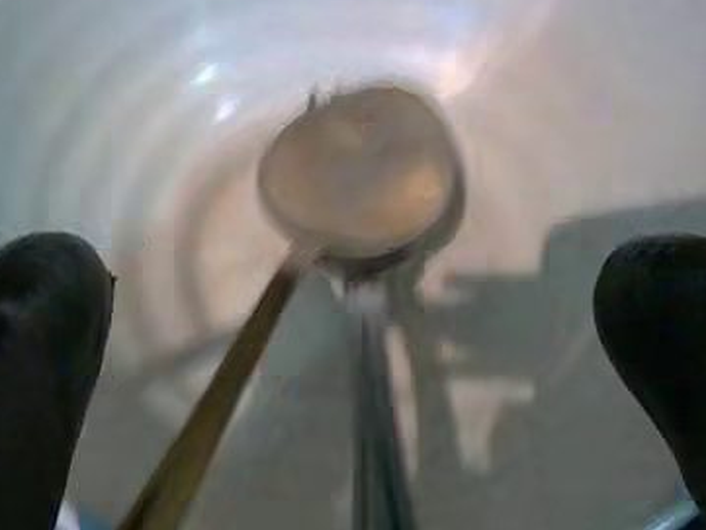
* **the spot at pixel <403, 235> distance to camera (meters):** 0.154
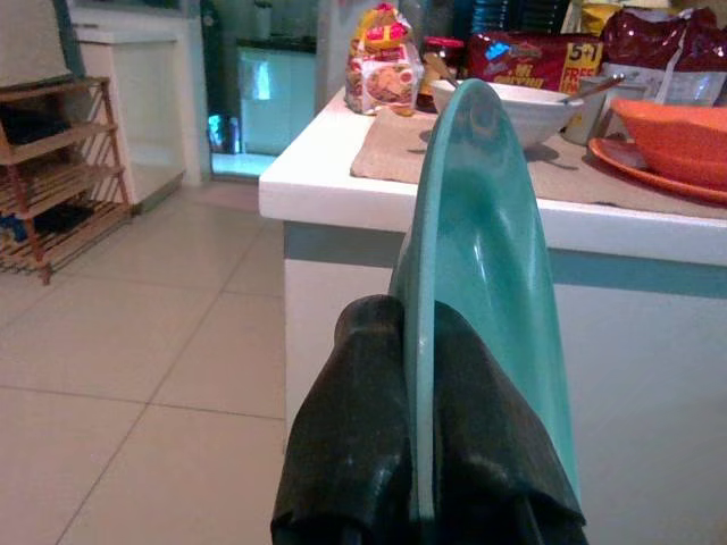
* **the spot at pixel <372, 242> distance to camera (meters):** 0.383
